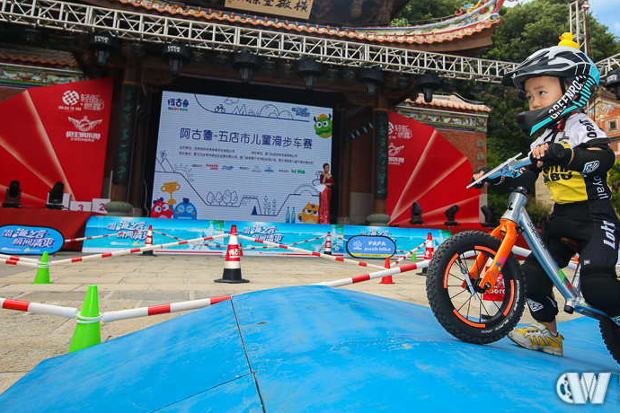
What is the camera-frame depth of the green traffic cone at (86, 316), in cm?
205.3
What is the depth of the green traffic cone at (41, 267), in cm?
441.0
